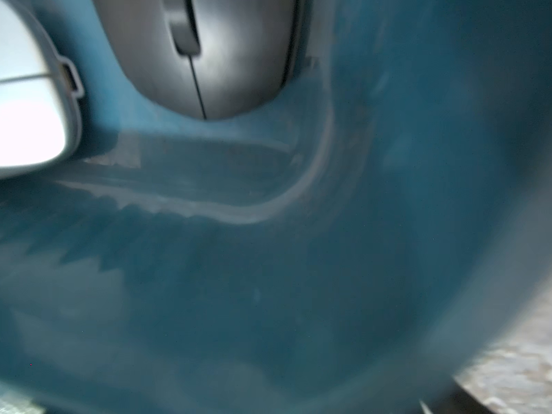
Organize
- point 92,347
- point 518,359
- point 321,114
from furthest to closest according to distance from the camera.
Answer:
1. point 518,359
2. point 321,114
3. point 92,347

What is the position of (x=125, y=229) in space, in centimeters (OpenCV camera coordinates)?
(-5.8, 0.8, 8.8)

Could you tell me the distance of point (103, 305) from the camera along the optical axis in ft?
0.208

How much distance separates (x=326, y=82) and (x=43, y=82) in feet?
0.312

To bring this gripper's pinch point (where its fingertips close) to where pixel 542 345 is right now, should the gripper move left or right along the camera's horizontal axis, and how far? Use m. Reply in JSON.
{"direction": "right", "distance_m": 0.106}

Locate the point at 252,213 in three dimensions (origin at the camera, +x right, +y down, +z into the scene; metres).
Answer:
(-0.009, 0.002, 0.091)

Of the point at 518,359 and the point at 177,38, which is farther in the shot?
the point at 518,359

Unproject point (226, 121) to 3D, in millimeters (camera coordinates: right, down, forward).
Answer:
(-18, -29, 83)

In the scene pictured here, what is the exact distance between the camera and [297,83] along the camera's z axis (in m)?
0.074

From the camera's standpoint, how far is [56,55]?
0.259 ft

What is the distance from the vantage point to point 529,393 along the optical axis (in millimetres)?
103

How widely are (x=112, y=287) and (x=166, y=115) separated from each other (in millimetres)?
58

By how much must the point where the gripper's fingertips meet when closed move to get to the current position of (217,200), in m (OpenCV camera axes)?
(-0.023, -0.052, -0.002)

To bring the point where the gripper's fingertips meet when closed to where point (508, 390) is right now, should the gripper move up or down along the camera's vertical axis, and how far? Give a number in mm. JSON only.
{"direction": "down", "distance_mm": 25}

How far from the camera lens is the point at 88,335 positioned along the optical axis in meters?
0.057

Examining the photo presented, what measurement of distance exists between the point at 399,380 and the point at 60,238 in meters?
0.114

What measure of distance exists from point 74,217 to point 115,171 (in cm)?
2.3

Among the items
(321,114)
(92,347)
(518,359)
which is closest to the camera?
(92,347)

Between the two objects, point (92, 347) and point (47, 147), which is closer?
point (92, 347)

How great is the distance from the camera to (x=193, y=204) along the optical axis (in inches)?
3.75

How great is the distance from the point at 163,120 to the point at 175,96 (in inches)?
0.99

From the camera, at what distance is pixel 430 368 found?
54mm

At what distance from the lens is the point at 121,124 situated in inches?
3.58

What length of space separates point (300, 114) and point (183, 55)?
0.038m

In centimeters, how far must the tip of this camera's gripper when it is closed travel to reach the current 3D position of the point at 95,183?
9.9

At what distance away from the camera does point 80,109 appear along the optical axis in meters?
0.091

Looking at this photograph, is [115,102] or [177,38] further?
[115,102]
